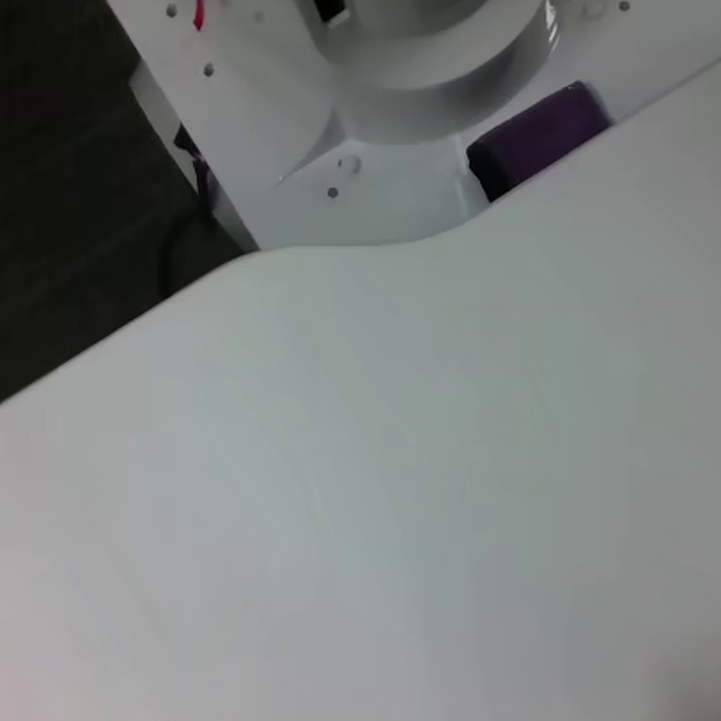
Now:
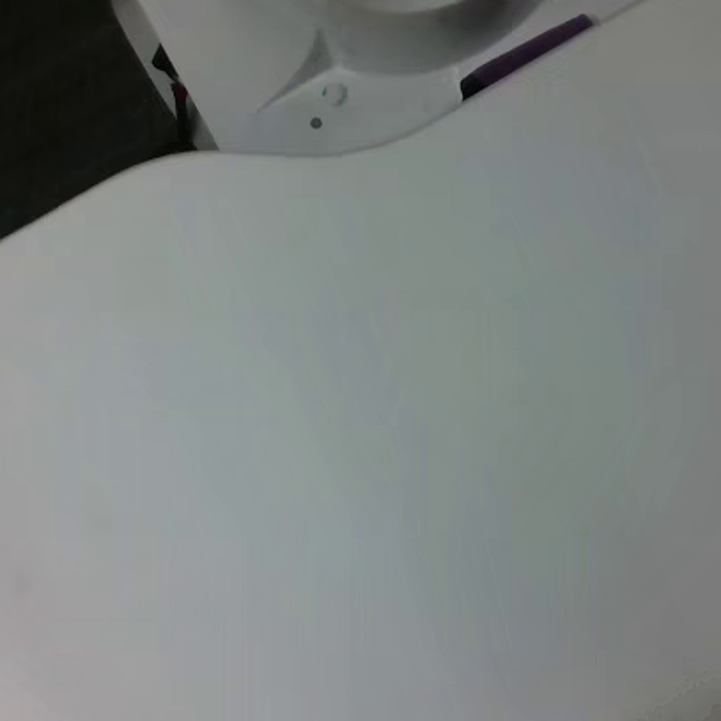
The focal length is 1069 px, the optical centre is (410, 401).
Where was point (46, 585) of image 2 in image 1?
[171, 625]
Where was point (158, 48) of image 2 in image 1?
[180, 130]
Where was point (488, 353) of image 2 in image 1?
[537, 408]
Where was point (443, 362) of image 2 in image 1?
[500, 417]
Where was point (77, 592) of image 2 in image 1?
[197, 629]
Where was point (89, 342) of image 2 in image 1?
[197, 415]
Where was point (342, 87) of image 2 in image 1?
[356, 159]
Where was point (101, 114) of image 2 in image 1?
[122, 190]
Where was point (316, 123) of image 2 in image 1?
[332, 192]
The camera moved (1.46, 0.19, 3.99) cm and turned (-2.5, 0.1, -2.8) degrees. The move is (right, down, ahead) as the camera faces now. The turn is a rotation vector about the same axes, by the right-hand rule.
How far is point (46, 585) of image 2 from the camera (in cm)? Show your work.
Match in image 1: (171, 625)
Lens distortion: small
Corrected for the turn = (171, 625) rotated by (2.5, -0.1, 2.8) degrees = (161, 565)
Parallax in x = 161 - 46 = 115 px
Pixels from centre = 161 - 410 = -249 px
Depth = (focal length * move right - pixels from centre * move ahead) / parallax = (1069 * 1.46 - (-249) * 3.99) / 115 = (1560.74 - (-993.51)) / 115 = 2554.25 / 115 = 22.2 cm
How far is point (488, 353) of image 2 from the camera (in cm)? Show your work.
Match in image 1: (537, 408)
Lens distortion: small
Corrected for the turn = (537, 408) rotated by (2.5, -0.1, 2.8) degrees = (536, 368)
Parallax in x = 536 - 488 = 48 px
Pixels from centre = 536 - 410 = 126 px
Depth = (focal length * move right - pixels from centre * move ahead) / parallax = (1069 * 1.46 - 126 * 3.99) / 48 = (1560.74 - 502.74) / 48 = 1058 / 48 = 22.0 cm
